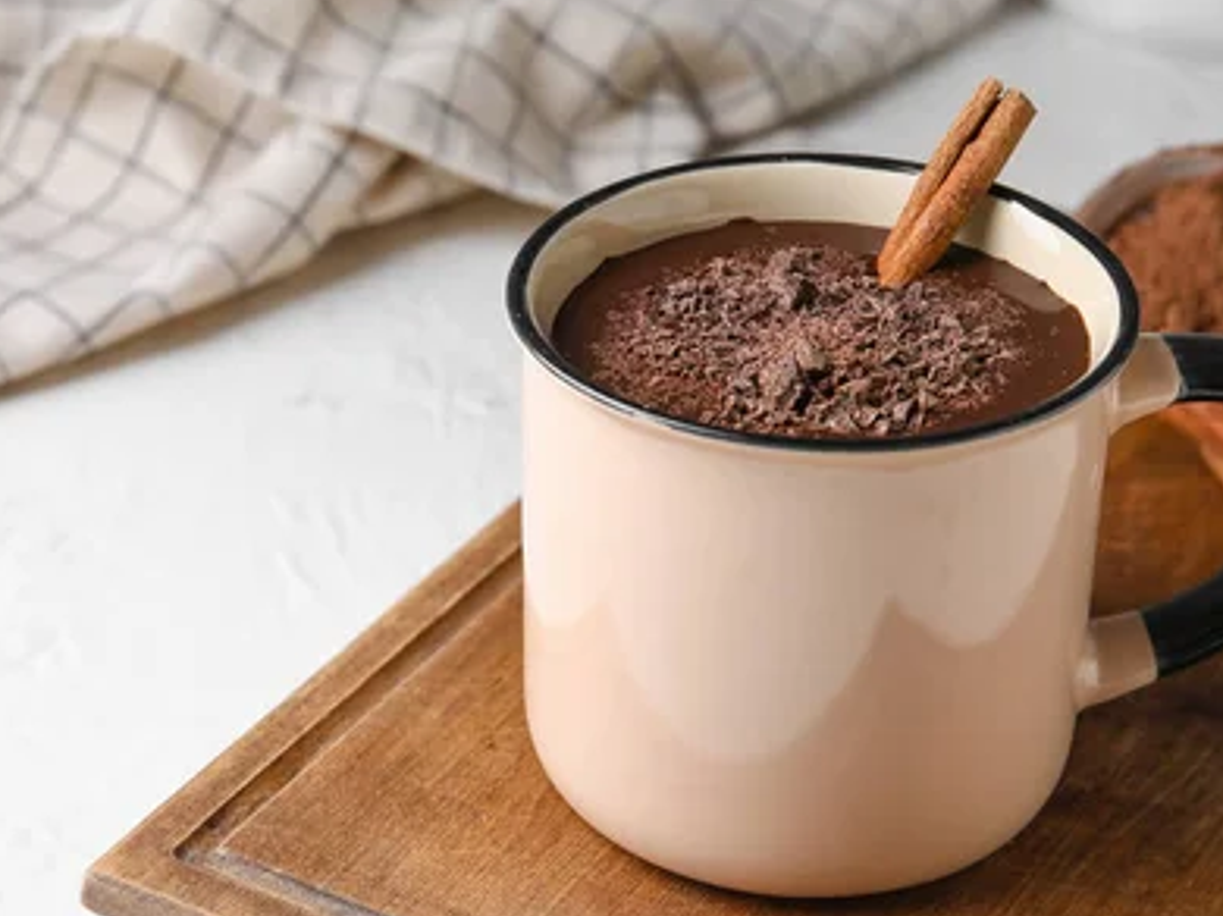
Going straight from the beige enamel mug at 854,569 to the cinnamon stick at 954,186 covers 70mm.
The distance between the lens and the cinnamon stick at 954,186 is 550mm.
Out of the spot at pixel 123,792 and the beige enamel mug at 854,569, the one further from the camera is the spot at pixel 123,792.
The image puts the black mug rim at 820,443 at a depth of 499mm.
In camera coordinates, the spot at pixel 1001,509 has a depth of 513mm.
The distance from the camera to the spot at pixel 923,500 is 506mm.
